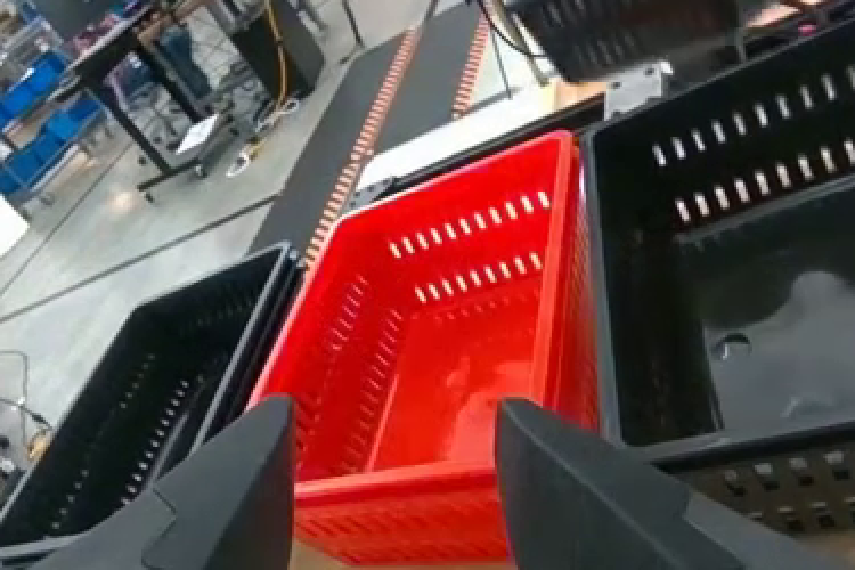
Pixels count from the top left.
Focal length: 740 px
For the black slotted basket @ (821, 210) to be centred across the width of the image, it must move to the left.
Since the red basket @ (438, 327) won't move, the black slotted basket @ (821, 210) must go to the left in the image to meet it.
The red basket @ (438, 327) is the target; the vertical direction the black slotted basket @ (821, 210) needs to travel in the image is down.
